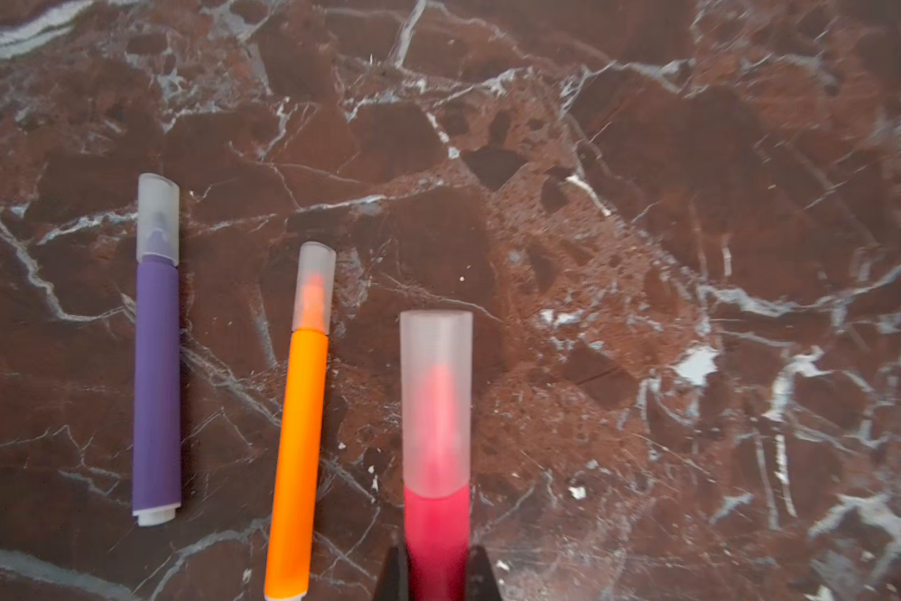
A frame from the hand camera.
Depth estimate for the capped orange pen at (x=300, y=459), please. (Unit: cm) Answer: approximately 15.2 cm
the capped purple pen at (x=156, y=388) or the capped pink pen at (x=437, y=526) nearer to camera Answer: the capped pink pen
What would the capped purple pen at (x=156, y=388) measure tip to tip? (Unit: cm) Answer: approximately 13.7 cm
